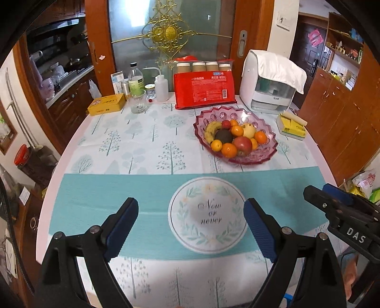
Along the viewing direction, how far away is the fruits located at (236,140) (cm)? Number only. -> 41.6
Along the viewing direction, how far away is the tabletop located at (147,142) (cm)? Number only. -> 48.2
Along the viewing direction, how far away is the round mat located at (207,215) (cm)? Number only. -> 33.6
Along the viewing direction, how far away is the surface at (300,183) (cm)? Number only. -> 39.1
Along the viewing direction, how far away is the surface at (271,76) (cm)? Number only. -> 44.6
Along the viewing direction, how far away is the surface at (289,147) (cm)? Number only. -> 49.3
